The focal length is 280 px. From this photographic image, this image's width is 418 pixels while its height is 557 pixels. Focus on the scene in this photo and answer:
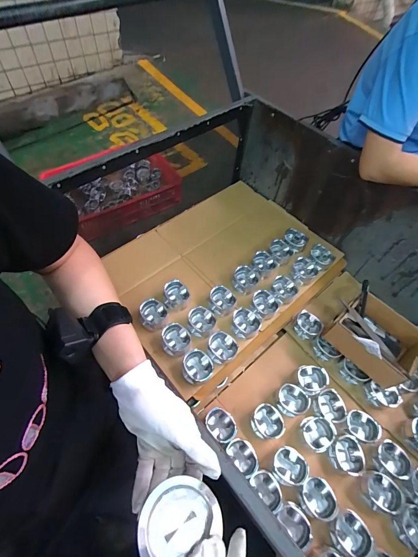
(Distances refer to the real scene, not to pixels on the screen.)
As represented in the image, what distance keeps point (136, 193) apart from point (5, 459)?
1.512m

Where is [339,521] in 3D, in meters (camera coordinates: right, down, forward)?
(0.281, 0.522, 0.605)

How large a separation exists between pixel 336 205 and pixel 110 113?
1.766m

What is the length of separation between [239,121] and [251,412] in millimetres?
875

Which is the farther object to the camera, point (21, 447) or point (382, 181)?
point (382, 181)

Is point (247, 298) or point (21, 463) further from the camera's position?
point (247, 298)

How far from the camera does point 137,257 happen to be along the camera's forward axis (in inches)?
34.47

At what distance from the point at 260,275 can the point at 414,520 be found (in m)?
0.639

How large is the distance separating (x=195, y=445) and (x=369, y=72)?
0.956 metres

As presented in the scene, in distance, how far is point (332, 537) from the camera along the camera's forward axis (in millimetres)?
595

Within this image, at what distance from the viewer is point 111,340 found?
1.076 feet

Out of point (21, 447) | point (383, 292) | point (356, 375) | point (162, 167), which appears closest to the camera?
point (21, 447)

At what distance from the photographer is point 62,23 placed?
71.29 inches

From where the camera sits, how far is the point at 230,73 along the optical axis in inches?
37.70

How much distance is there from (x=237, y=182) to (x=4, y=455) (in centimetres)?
105.7

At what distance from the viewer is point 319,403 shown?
0.711 metres

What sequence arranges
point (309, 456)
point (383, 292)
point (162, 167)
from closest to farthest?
point (309, 456) < point (383, 292) < point (162, 167)

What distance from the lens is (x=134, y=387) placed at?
293mm

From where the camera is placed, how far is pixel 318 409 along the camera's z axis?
0.708m

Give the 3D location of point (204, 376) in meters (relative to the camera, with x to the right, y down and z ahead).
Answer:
(-0.010, 0.237, 0.685)

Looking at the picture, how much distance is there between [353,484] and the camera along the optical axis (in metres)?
0.638

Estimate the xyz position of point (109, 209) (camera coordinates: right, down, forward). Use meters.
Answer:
(-0.492, -0.345, 1.400)
